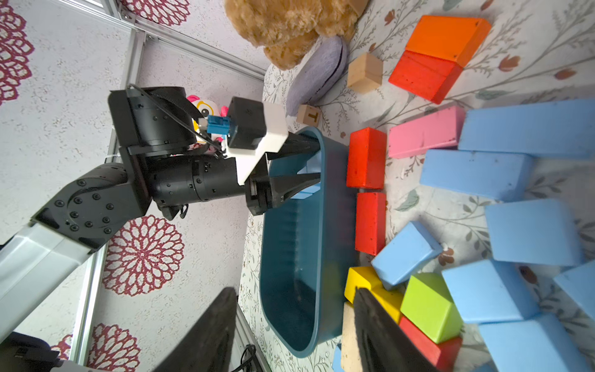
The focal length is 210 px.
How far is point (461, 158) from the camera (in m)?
0.158
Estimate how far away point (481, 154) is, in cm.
14.7
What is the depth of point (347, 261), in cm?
23.2
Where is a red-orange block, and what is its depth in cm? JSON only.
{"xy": [366, 159], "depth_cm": 22.0}
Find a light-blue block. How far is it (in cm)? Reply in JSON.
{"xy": [490, 174], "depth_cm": 14.2}
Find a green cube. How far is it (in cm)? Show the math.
Pixel: (428, 307)
Opposite edges: (407, 318), (451, 297)
Span in the image = sqrt((451 - 407)^2 + (318 - 297)^2) = 49 px
Real span: about 3.6 cm
Distance = focal length * real span / span in the image = 210 * 3.6 / 49 = 15.4 cm
